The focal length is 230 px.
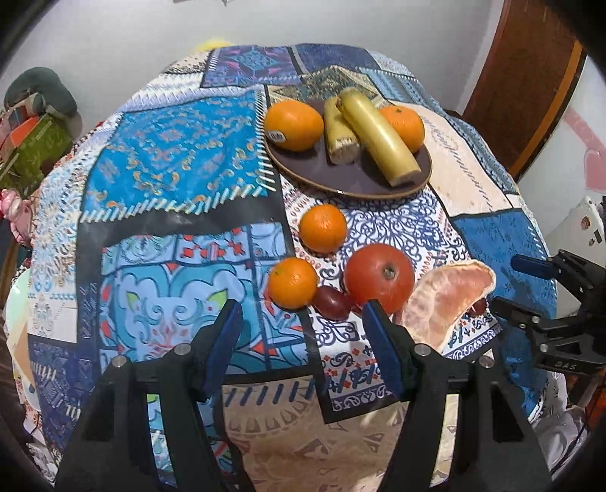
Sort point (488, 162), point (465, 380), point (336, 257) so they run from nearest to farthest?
point (465, 380) < point (336, 257) < point (488, 162)

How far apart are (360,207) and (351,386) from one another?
5.91 inches

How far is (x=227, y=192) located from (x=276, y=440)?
0.192 metres

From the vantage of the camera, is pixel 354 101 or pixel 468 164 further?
pixel 468 164

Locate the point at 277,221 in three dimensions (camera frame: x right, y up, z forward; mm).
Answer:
(-22, 18, 188)

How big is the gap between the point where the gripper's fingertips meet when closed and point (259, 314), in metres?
0.039

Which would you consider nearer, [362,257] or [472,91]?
[362,257]

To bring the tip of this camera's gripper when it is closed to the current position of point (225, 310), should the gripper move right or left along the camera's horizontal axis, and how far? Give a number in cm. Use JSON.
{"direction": "left", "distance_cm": 3.7}

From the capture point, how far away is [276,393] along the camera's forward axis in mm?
121

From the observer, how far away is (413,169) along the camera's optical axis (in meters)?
0.189

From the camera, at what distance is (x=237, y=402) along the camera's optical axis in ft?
0.371

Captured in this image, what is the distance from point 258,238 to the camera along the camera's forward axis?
17.8cm

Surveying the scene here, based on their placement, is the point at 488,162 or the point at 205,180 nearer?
the point at 205,180

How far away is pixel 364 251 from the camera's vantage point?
0.475 feet

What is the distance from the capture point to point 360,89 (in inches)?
14.79

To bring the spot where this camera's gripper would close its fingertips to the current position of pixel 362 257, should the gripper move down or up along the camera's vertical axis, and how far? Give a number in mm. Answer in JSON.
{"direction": "up", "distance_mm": 27}

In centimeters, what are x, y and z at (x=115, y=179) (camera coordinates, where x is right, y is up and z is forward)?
(-20.1, 6.9, 18.0)

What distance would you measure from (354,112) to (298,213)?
11.8 centimetres

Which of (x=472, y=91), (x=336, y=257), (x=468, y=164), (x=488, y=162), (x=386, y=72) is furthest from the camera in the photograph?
(x=472, y=91)

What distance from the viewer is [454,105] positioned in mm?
1576

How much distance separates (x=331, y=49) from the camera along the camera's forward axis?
44.7 centimetres

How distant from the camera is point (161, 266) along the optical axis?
0.510 feet

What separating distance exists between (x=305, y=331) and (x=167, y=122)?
1.047 ft

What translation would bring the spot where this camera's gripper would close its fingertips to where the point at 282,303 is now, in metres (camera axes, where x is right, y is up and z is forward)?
(-0.014, -0.003, 0.012)

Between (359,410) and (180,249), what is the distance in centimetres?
17.5

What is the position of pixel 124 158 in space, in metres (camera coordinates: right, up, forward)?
(-0.202, 0.096, 0.190)

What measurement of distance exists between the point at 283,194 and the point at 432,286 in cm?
14.4
